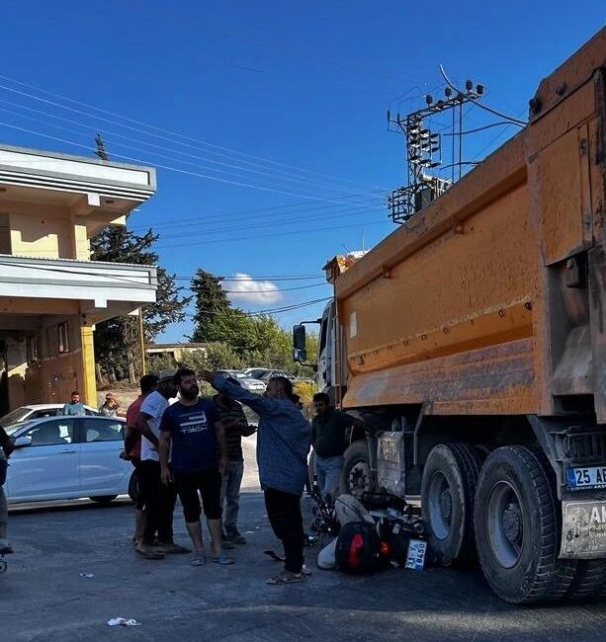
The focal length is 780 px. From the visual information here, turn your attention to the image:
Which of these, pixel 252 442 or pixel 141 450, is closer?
pixel 141 450

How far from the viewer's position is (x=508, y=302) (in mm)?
5441

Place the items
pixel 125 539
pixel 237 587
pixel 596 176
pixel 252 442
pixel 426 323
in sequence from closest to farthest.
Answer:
pixel 596 176 < pixel 237 587 < pixel 426 323 < pixel 125 539 < pixel 252 442

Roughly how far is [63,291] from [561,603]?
16.5 m

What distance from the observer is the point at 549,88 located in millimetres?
4770

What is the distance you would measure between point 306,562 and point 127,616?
2.03 metres

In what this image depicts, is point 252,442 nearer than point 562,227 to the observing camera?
No

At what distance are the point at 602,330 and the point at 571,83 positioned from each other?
1.45 m

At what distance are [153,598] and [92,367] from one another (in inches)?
620

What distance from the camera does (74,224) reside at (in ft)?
70.4

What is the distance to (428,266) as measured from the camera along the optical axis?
7.00 metres

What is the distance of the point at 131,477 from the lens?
37.5ft

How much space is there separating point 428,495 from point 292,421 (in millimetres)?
1479

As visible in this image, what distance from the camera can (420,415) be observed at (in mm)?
6918

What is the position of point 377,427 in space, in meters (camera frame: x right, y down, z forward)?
(0.80, 1.15, 8.41)

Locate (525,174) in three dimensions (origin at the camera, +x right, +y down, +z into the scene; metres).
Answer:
(1.47, -0.97, 5.14)

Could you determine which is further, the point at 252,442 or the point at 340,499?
the point at 252,442

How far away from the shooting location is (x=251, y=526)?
9070 millimetres

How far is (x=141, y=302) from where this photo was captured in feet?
67.5

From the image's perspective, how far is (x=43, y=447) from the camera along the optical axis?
1122cm

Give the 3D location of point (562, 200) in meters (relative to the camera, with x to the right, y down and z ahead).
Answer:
(1.54, -0.72, 4.59)

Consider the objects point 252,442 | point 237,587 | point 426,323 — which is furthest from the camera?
point 252,442

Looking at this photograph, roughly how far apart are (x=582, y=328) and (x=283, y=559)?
3.63m
